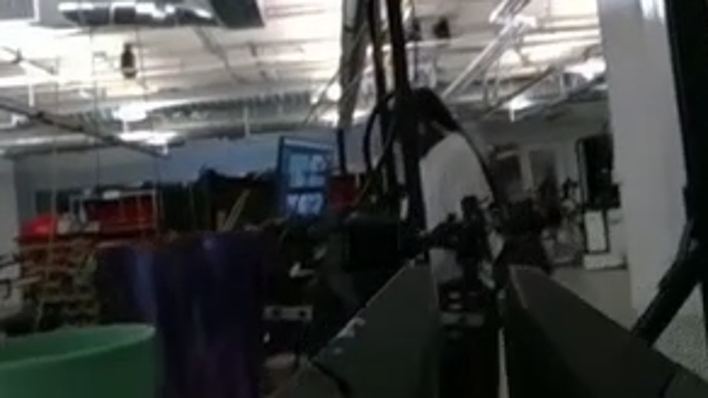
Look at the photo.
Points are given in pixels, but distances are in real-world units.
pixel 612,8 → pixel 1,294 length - 4.4m
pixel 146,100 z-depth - 5.5m
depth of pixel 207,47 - 5.5m
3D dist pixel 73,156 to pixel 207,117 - 0.9m
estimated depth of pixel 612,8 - 4.7m
